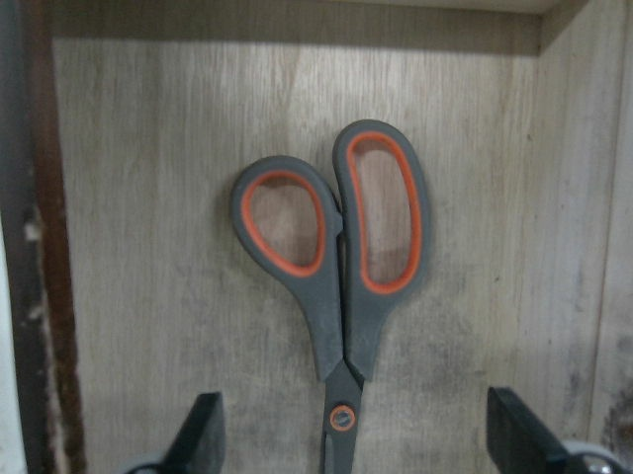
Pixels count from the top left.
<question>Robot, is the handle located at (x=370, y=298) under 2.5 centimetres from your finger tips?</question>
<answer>no</answer>
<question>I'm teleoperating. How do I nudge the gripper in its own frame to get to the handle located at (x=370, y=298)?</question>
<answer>right: 0.8 centimetres, up: 3.2 centimetres, forward: 2.5 centimetres</answer>
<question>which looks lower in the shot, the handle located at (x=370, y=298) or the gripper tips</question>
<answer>the gripper tips</answer>
